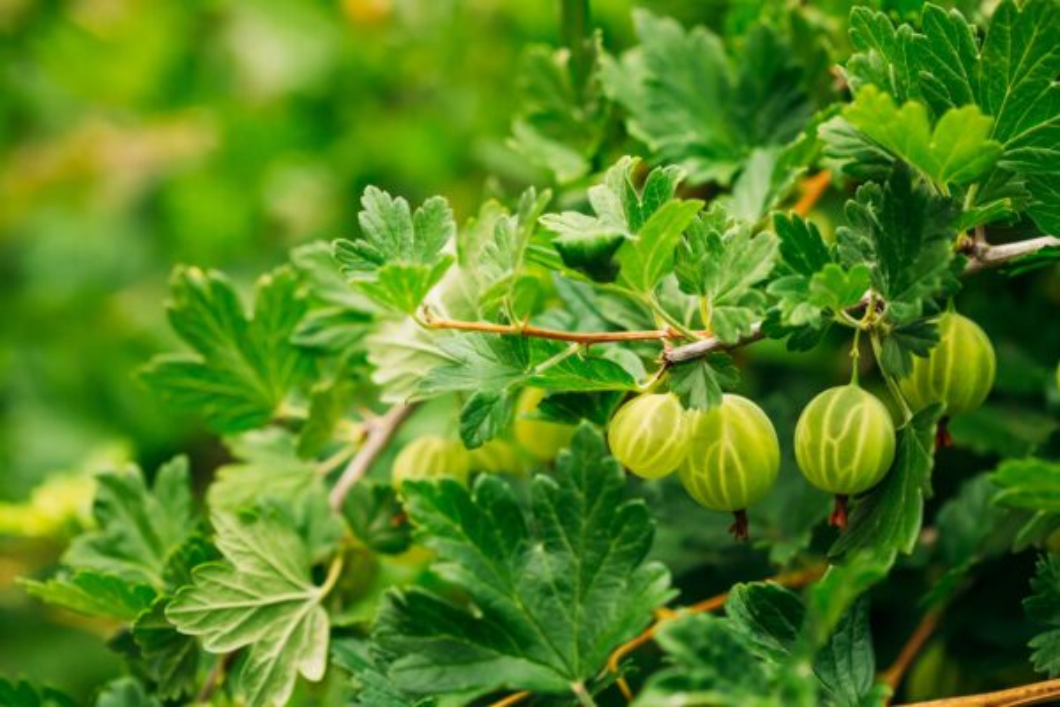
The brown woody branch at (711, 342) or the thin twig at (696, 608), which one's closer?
In the comparison between the thin twig at (696, 608) and the brown woody branch at (711, 342), the closer to the camera is the brown woody branch.

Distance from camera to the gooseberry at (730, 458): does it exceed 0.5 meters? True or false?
false

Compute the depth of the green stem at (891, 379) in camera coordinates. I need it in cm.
From the lens, the green stem at (891, 379) is about 26.4 centimeters away.

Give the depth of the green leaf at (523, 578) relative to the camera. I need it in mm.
The camera sees the green leaf at (523, 578) at a depth of 263 millimeters.

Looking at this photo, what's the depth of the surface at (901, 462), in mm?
The surface at (901, 462) has a depth from the camera of 262 millimeters.

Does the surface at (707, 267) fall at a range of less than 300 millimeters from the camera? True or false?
true

